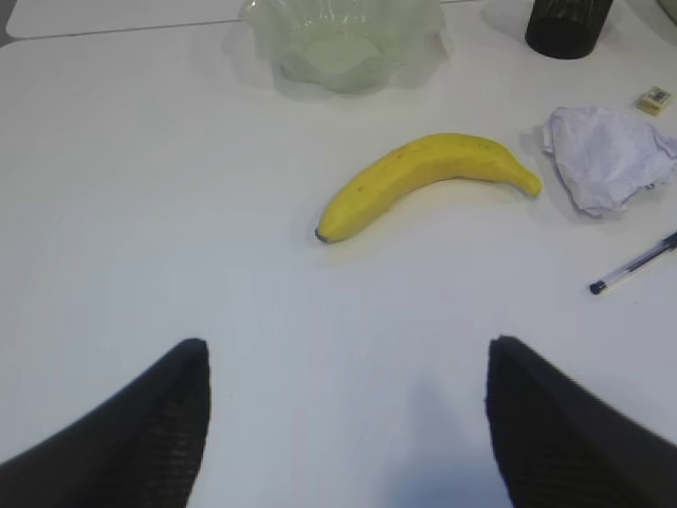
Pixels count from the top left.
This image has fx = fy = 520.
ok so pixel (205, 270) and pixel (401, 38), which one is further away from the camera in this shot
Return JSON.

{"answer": "pixel (401, 38)"}

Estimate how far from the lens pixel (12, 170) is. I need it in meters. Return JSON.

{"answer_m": 0.49}

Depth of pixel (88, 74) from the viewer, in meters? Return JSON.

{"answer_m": 0.59}

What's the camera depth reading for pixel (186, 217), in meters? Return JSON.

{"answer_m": 0.45}

